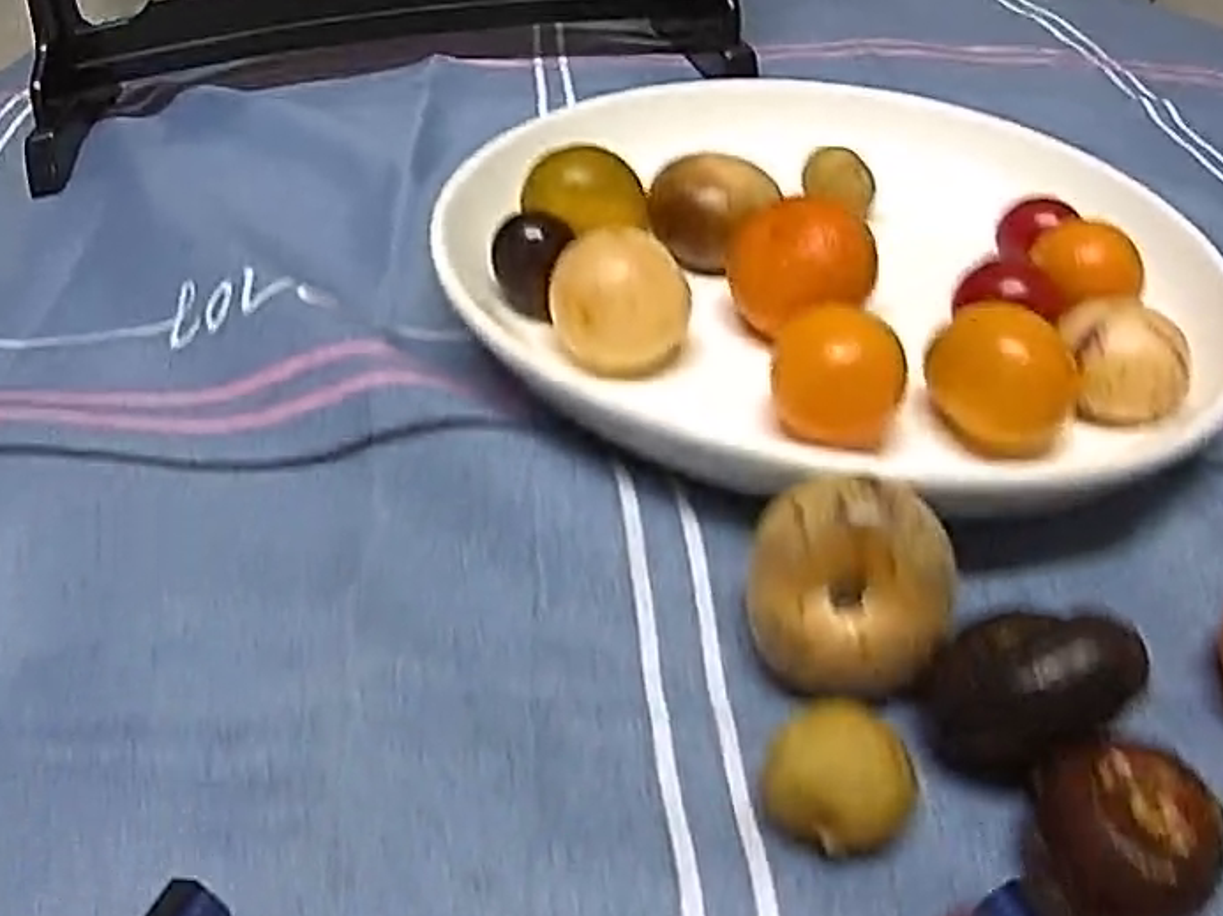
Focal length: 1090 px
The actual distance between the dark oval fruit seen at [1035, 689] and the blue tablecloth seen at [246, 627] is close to 16.8 cm.
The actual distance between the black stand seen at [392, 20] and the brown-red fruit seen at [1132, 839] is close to 50.6 cm.
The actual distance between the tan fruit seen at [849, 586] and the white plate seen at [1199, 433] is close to 10.9 cm.
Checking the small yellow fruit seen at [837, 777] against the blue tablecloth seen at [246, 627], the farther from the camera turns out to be the blue tablecloth.
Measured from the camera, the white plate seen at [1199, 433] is 23.7 cm away.
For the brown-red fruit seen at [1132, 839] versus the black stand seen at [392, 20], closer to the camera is the brown-red fruit.
